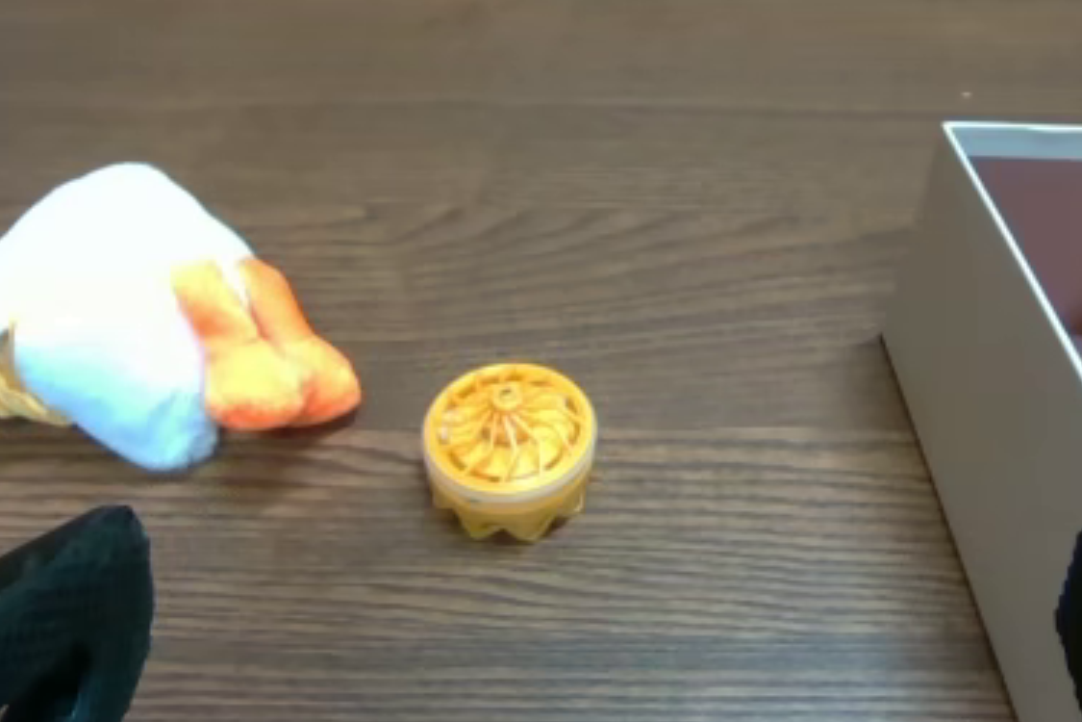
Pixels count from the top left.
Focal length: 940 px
width (the orange toy at x=509, y=423): 48 mm
sensor-to-orange toy at x=509, y=423 distance: 278 mm
